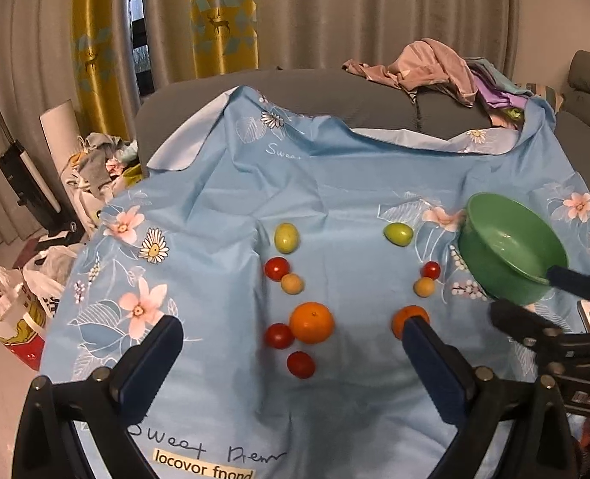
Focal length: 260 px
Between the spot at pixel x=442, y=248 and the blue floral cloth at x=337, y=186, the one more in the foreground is the spot at pixel x=442, y=248.
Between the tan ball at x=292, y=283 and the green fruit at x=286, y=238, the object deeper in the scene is the green fruit.
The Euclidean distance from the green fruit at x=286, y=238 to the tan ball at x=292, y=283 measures 7cm.
